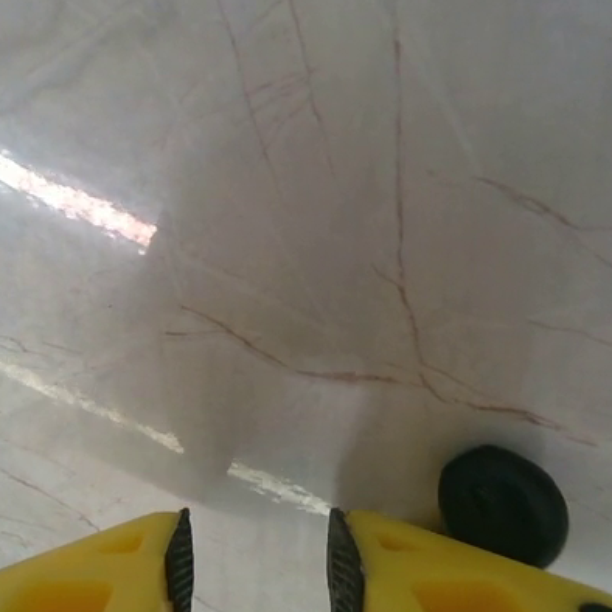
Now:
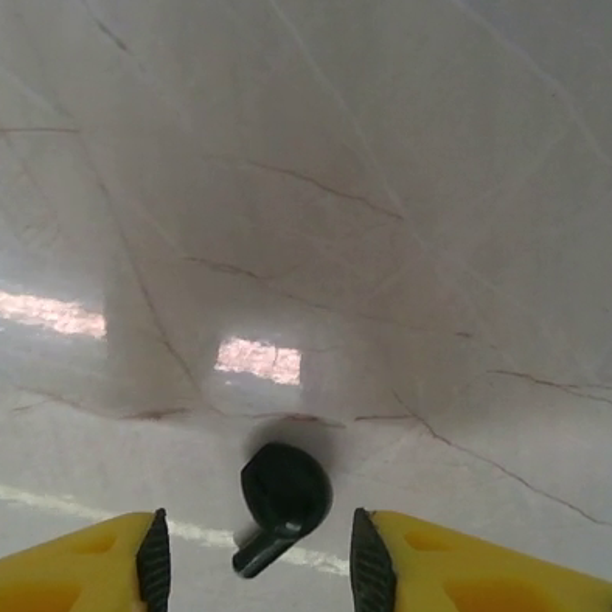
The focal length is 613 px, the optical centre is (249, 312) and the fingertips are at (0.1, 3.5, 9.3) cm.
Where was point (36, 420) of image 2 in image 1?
[191, 351]
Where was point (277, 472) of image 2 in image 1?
[497, 482]
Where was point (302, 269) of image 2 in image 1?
out of view
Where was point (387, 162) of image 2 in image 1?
out of view
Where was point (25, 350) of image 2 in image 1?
[206, 261]
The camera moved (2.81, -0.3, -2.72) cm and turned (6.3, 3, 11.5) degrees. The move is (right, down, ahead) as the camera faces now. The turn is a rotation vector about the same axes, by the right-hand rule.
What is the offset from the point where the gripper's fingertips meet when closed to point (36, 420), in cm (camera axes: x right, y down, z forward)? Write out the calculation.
Match in image 1: (191, 351)
Lens distortion: small
With the camera's turn undone = (191, 351) rotated by (-6.3, -3, -11.5) degrees = (174, 434)
Shift in x = 174 - 36 = 138 px
Pixels from centre = 174 - 249 = -75 px
Depth = (focal length * move right - pixels from centre * move ahead) / shift = (613 * 2.81 - (-75) * (-2.72)) / 138 = (1722.53 - 204) / 138 = 1518.53 / 138 = 11.0 cm
Right of the camera = (x - centre x) * depth / focal length = (36 - 249) * 11.0 / 613 = -3.8 cm
Down from the camera = (y - centre y) * depth / focal length = (420 - 312) * 11.0 / 613 = 1.9 cm
Offset = (right, down, depth) - fingertips = (-3.8, 1.9, 11.0) - (0.1, 3.5, 9.3) = (-3.9, -1.6, 1.7) cm
Between the fingers? no
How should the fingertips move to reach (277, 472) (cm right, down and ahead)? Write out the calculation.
Match in image 1: (497, 482)
Lens distortion: small
With the camera's turn undone = (497, 482) rotated by (-6.3, -3, -11.5) degrees = (504, 501)
Shift in x = 504 - 277 = 227 px
Pixels from centre = 504 - 249 = 255 px
Depth = (focal length * move right - pixels from centre * move ahead) / shift = (613 * 2.81 - 255 * (-2.72)) / 227 = (1722.53 - (-693.6)) / 227 = 2416.13 / 227 = 10.6 cm
Right of the camera = (x - centre x) * depth / focal length = (277 - 249) * 10.6 / 613 = 0.5 cm
Down from the camera = (y - centre y) * depth / focal length = (472 - 312) * 10.6 / 613 = 2.8 cm
Offset = (right, down, depth) - fingertips = (0.5, 2.8, 10.6) - (0.1, 3.5, 9.3) = (0.4, -0.7, 1.3) cm
Between the fingers? no
